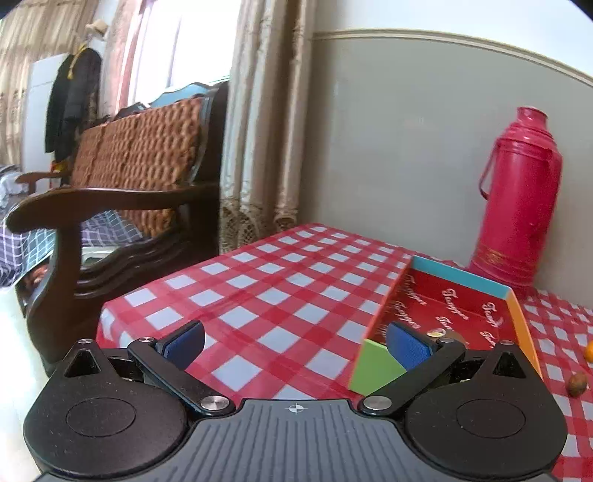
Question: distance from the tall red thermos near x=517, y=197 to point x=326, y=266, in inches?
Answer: 14.5

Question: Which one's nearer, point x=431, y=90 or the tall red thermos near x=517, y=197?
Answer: tall red thermos near x=517, y=197

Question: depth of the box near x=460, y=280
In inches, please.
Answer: 13.9

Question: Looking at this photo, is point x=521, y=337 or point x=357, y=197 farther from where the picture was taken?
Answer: point x=357, y=197

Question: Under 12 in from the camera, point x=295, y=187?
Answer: no

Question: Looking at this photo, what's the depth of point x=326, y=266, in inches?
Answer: 18.1

